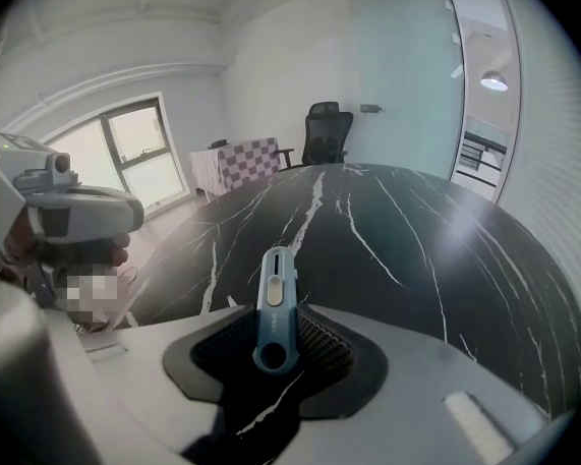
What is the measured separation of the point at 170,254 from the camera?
187 mm

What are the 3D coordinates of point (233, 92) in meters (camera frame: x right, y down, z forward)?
(-0.920, -2.366, 1.917)

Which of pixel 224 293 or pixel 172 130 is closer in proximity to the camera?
pixel 224 293

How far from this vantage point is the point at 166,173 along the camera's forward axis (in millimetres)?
2159

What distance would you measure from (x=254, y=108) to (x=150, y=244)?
2443mm

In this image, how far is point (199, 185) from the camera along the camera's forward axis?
1.695m

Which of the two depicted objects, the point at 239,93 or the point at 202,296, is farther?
the point at 239,93

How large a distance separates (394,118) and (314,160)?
91.1 centimetres

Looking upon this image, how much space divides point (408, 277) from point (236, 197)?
33.0 centimetres

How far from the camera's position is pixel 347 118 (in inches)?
49.84

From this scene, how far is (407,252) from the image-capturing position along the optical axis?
0.160m

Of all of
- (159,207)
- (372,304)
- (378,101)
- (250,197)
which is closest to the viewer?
(372,304)

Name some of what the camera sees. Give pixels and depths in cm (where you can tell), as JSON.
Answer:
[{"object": "round black marble table", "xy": [392, 238], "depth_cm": 18.2}, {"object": "blue utility knife", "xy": [274, 309]}, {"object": "checked cloth", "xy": [234, 165], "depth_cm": 116.9}, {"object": "black office chair", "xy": [326, 131], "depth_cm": 142.8}]

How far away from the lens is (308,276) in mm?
150

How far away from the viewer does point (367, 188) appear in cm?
31.1

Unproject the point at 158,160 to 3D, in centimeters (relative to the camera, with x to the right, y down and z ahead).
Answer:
(-227.0, -125.7, 196.0)

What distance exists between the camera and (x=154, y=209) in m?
2.060

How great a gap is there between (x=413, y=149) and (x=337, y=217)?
5.119ft
